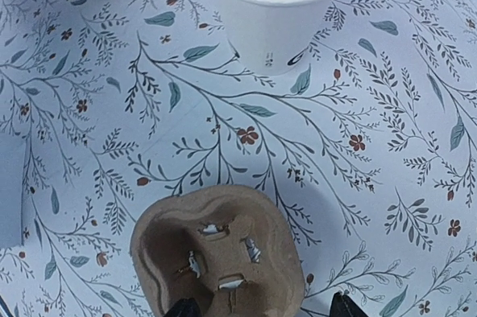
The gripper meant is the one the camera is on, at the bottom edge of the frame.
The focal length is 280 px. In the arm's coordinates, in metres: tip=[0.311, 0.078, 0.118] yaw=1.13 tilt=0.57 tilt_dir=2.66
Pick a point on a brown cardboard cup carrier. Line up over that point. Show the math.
Brown cardboard cup carrier: at (213, 261)
Spot straight below the gripper: (258, 257)
Gap right in the image ≈ -0.035 m
Gap up in the image ≈ -0.003 m
Image right, in the arm's axes = (cos(yaw), sin(yaw)) = (cos(1.13), sin(1.13)) = (0.427, 0.904)
Image up, in the arm's axes = (-sin(yaw), cos(yaw)) = (-0.904, 0.427)
Move = gap right × image right + gap up × image up = -0.035 × (0.427, 0.904) + (-0.003) × (-0.904, 0.427) = (-0.012, -0.033) m
Target = tip + move = (0.311, 0.078) + (-0.012, -0.033) = (0.299, 0.045) m
Length of the move = √((-0.012)² + (-0.033)²) = 0.035 m
Already lined up (within 0.02 m)? 0.035 ≥ 0.02, so no
